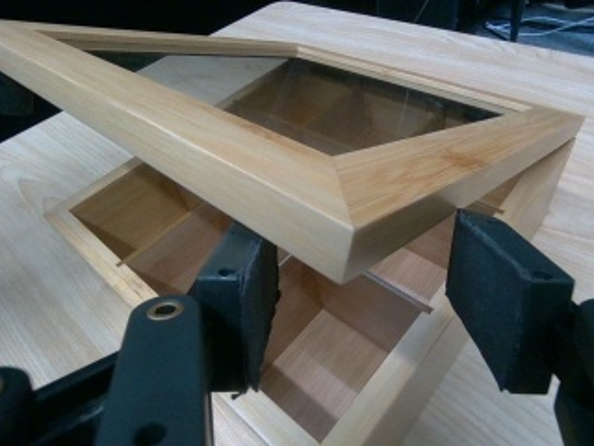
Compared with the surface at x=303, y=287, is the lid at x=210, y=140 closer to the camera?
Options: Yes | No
Yes
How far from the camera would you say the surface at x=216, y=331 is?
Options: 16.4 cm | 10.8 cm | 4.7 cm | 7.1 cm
7.1 cm
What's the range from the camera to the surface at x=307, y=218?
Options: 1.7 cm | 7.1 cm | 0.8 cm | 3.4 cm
7.1 cm
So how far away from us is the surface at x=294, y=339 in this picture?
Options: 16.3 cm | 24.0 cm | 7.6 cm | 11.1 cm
24.0 cm
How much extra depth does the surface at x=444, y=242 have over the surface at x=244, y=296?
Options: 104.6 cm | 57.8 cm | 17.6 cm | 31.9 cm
17.6 cm
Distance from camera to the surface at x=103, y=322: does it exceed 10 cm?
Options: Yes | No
Yes
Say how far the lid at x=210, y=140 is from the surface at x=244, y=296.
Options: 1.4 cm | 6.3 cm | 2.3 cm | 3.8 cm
3.8 cm
